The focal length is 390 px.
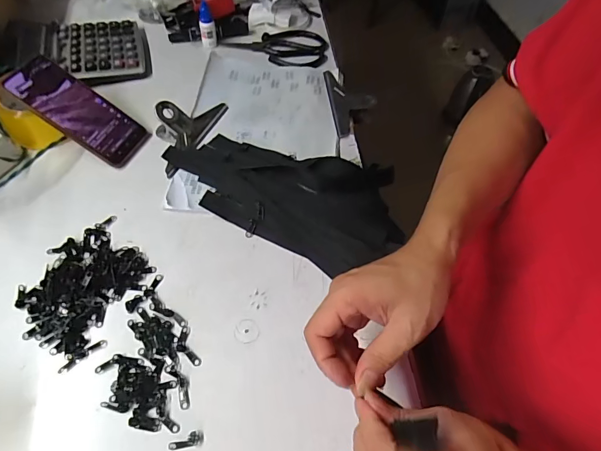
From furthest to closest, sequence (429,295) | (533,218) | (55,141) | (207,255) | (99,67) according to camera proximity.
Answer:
1. (99,67)
2. (55,141)
3. (207,255)
4. (533,218)
5. (429,295)

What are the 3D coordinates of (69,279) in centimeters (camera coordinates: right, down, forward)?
(-25.0, 5.9, 41.3)

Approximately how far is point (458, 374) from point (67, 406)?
39.2 cm

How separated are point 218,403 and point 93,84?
1.708 ft

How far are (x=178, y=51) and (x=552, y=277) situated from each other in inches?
25.21

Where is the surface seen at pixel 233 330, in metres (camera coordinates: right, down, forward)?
(-0.069, 0.108, 0.396)

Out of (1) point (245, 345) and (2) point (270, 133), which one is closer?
(1) point (245, 345)

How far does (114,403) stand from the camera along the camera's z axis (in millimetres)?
351

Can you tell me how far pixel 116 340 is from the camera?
15.20 inches

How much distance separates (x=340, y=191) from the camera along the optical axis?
48.5 cm

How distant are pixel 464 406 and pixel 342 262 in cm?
19.5

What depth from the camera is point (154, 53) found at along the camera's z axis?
2.130 ft

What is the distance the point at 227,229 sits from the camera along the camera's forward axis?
46.6 centimetres

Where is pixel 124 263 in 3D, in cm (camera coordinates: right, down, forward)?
(-19.7, 4.3, 42.9)

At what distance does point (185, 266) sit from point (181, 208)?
3.06 inches

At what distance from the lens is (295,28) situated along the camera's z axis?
2.341 ft

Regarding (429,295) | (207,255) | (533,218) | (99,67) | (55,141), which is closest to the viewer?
(429,295)

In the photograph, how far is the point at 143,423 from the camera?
34.2cm

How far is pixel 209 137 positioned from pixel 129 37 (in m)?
0.284

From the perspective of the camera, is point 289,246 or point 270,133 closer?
point 289,246

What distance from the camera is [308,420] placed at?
0.352 m

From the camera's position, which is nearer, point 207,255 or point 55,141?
point 207,255

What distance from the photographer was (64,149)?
19.86 inches
